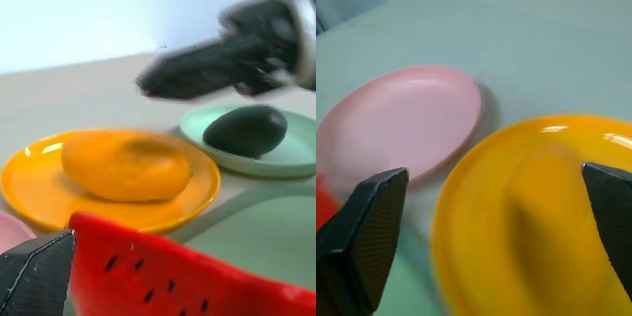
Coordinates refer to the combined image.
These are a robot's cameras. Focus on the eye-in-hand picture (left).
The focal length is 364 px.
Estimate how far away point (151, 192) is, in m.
0.30
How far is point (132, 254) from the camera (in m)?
0.15
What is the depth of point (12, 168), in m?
0.33
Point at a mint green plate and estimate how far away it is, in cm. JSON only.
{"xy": [304, 149], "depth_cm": 43.2}
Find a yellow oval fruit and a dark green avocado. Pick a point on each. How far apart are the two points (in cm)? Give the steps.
Yellow oval fruit: at (125, 165), depth: about 28.9 cm
Dark green avocado: at (245, 129), depth: about 38.9 cm
Gap across the image: about 12.7 cm
Depth gap = 38.9 - 28.9 = 10.0 cm
Total distance = sqrt(gap across the image^2 + depth gap^2) = sqrt(12.7^2 + 10.0^2) = 16.2 cm
